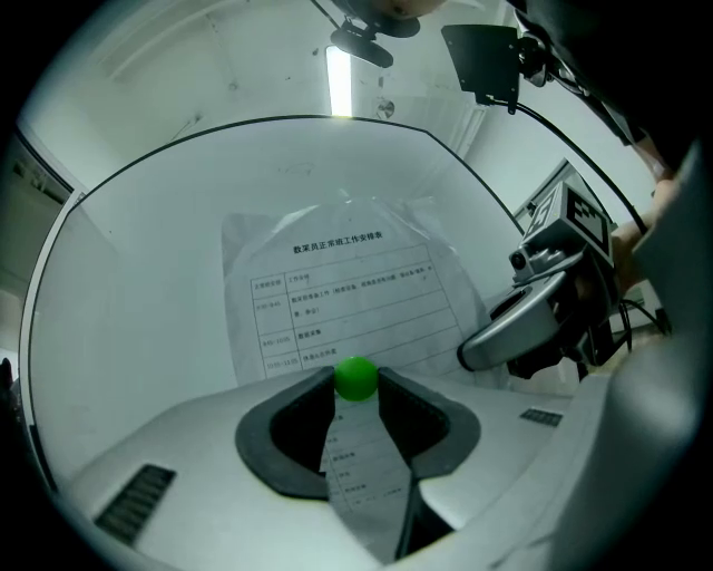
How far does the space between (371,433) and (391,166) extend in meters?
0.315

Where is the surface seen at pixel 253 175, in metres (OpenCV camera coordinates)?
(-0.124, -0.133, 0.164)

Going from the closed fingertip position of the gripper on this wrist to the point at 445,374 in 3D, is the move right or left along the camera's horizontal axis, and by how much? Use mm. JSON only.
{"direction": "right", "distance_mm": 63}

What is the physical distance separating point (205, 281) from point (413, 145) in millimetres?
428

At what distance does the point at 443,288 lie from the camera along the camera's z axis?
0.485ft

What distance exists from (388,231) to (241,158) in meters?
0.228

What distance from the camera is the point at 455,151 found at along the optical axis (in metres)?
1.636

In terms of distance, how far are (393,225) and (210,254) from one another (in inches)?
6.97

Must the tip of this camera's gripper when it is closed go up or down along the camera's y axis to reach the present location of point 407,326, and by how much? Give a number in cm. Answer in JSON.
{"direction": "up", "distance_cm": 2.1}

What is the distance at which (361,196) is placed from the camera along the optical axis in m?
0.178

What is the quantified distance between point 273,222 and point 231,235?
0.041m

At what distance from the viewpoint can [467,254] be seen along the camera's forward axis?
0.179 m

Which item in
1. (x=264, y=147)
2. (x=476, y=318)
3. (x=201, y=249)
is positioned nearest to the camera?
(x=201, y=249)

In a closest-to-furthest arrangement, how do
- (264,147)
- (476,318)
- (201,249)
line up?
(201,249) < (476,318) < (264,147)

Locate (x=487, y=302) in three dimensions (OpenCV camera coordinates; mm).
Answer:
(145, 19, 157)

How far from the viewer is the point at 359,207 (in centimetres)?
17.0

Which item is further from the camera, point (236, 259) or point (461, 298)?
point (461, 298)

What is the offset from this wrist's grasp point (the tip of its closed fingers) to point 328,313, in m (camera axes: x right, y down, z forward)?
(-0.028, -0.032, 0.011)

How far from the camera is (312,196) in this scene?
0.164 metres

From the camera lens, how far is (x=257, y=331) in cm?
10.7

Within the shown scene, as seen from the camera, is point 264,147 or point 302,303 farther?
point 264,147

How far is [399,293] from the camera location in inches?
5.41

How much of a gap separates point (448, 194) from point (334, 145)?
19.7cm

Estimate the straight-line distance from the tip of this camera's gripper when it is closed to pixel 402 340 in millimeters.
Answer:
32

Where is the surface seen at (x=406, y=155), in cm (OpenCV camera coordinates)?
(9.2, -23.6, 25.5)

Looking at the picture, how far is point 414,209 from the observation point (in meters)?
0.189
